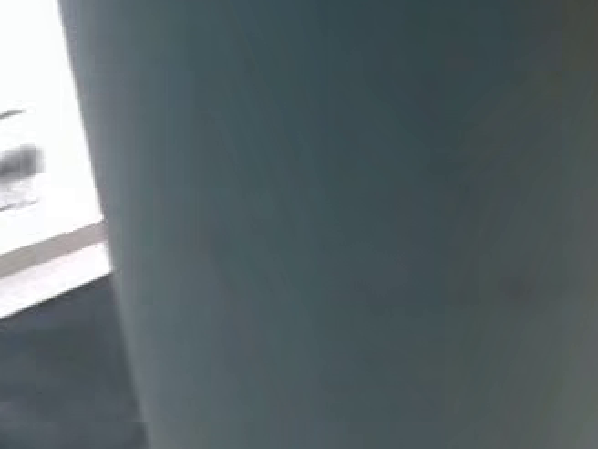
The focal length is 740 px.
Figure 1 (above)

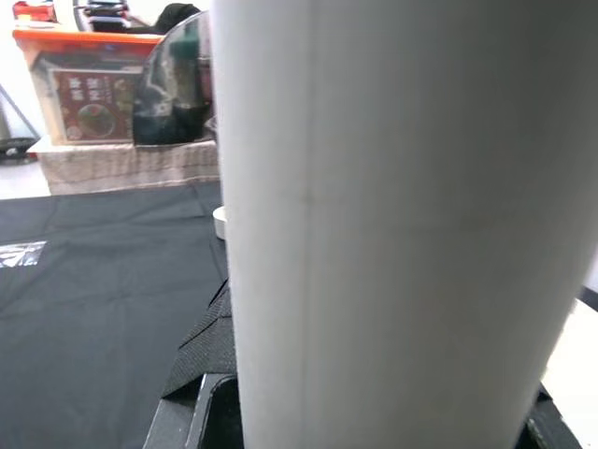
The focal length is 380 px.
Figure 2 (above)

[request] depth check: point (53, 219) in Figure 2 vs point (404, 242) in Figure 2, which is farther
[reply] Point (53, 219) in Figure 2.
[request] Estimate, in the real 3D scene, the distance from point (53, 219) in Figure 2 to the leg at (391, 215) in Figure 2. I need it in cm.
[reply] 70.6 centimeters.
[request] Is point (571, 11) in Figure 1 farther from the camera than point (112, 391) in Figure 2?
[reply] No.
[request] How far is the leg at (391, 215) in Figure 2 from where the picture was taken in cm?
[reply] 4.3 centimeters.
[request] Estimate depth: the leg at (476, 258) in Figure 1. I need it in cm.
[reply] 4.3 centimeters.
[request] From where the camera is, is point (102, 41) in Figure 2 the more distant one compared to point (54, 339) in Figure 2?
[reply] Yes.
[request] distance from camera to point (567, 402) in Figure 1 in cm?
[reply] 4.6 centimeters.
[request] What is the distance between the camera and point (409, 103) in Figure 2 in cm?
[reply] 3.9 centimeters.
